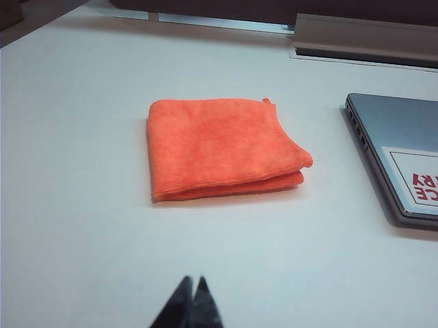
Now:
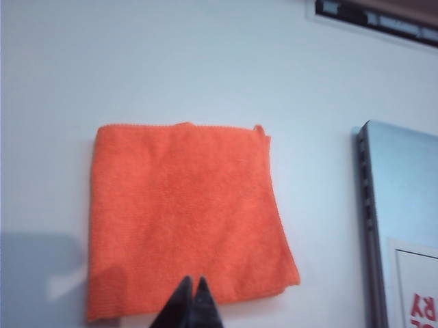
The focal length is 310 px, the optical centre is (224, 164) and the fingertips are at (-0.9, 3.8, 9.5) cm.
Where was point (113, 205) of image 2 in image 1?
[165, 138]
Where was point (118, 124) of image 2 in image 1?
[164, 100]
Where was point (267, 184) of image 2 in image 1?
[277, 124]
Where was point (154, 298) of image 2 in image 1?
[204, 179]
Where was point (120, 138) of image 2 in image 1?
[166, 107]
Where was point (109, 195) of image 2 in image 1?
[162, 133]
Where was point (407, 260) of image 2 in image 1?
[402, 157]
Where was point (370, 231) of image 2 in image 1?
[367, 149]
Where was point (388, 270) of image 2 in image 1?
[387, 163]
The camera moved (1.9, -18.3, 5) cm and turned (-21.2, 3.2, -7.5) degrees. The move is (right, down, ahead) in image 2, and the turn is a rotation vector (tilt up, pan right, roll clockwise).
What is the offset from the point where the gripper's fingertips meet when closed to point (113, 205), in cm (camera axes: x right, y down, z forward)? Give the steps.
Same point in image 1: (165, 138)
Lens distortion: small
With the camera's turn undone = (165, 138) rotated by (21.2, -3.2, 7.5) degrees = (151, 2)
Disparity in y = 2 - 205 = -203 px
Pixels from centre = 2 - 164 = -162 px
Depth = (focal length × move down - pixels from centre × move ahead) / disparity = (310 × (-18.3) - (-162) × 5) / (-203) = (-5673 - (-810)) / (-203) = -4863 / (-203) = 24.0 cm
Right of the camera = (x - centre x) × depth / focal length = (113 - 224) × 24.0 / 310 = -8.6 cm
Down from the camera = (y - centre y) × depth / focal length = (205 - 164) × 24.0 / 310 = 3.2 cm
Offset = (right, down, depth) - fingertips = (-8.6, 3.2, 24.0) - (-0.9, 3.8, 9.5) = (-7.7, -0.6, 14.5) cm
Between the fingers? no
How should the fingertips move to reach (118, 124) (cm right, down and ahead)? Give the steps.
Same point in image 1: (164, 100)
Lens distortion: small
With the camera's turn undone = (164, 100) rotated by (21.2, -3.2, 7.5) degrees = (153, -49)
Disparity in y = -49 - 124 = -173 px
Pixels from centre = -49 - 164 = -213 px
Depth = (focal length × move down - pixels from centre × move ahead) / disparity = (310 × (-18.3) - (-213) × 5) / (-173) = (-5673 - (-1065)) / (-173) = -4608 / (-173) = 26.6 cm
Right of the camera = (x - centre x) × depth / focal length = (118 - 224) × 26.6 / 310 = -9.1 cm
Down from the camera = (y - centre y) × depth / focal length = (124 - 164) × 26.6 / 310 = -3.4 cm
Offset = (right, down, depth) - fingertips = (-9.1, -3.4, 26.6) - (-0.9, 3.8, 9.5) = (-8.2, -7.2, 17.1) cm
Between the fingers? no
